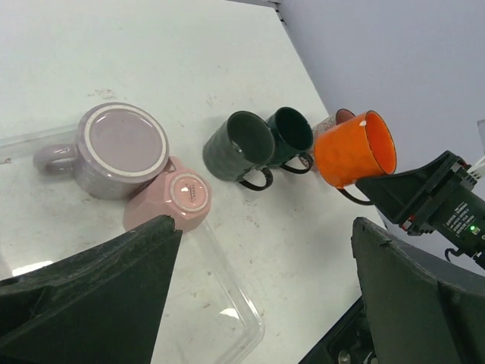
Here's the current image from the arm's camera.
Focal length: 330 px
Prompt: If the gripper must move toward the lilac mug near column 117, row 148, should it shift left or right in the camera image?
Response: Left.

Prompt: Explaining to a person looking back at the camera: is the dark grey mug near column 236, row 144 on their left or right relative to the lilac mug near column 117, row 148?
Response: Left.

Prompt: Suppose the picture is drawn on a screen starting at its bottom row. Which shows up first, the pale pink mug near column 174, row 199 or the dark grey mug near column 236, row 144?
Response: The pale pink mug.

Prompt: If you crop this photo from the bottom edge upward, is the pale pink mug near column 174, row 199 the last of the two to be cut away, compared with the dark grey mug near column 236, row 144?
Response: No.

